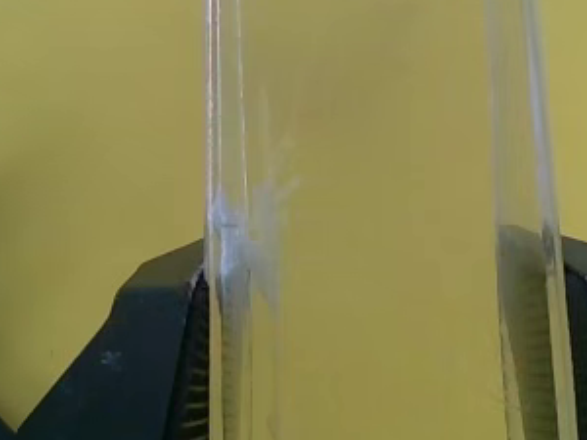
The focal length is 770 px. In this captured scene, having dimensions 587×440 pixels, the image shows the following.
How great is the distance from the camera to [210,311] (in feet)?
0.269

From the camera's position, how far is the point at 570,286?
0.265 ft

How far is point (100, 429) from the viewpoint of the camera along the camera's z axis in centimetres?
6.3

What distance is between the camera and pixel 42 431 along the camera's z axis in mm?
64

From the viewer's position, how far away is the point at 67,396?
0.067 m

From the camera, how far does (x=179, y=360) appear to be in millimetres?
68

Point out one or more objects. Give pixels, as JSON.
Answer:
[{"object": "clear cover", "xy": [374, 255]}]

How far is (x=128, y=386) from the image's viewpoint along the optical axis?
0.066 metres
